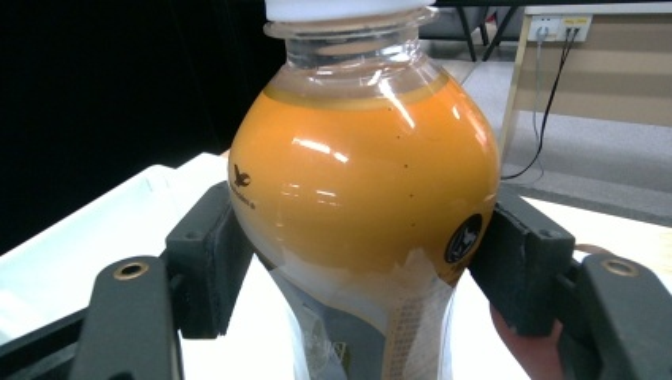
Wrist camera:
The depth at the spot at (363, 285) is 67 millimetres.
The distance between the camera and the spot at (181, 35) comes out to 1238 millimetres.
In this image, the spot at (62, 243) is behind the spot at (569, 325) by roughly 247 millimetres.
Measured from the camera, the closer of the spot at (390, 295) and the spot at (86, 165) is the spot at (390, 295).
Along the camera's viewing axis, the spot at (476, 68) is 2817 millimetres out.
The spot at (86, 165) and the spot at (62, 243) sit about 905 millimetres from each other.
